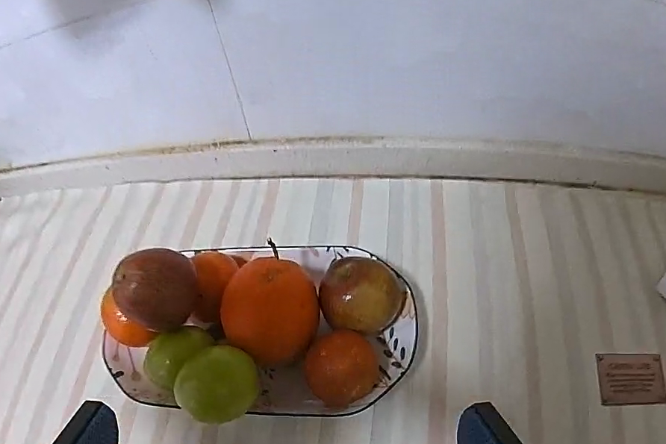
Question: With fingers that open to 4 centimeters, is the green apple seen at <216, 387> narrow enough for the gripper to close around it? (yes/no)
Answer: No

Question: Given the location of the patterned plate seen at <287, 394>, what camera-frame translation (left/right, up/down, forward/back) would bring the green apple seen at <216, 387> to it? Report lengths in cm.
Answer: Right 4.9 centimeters / down 1.8 centimeters / forward 5.6 centimeters

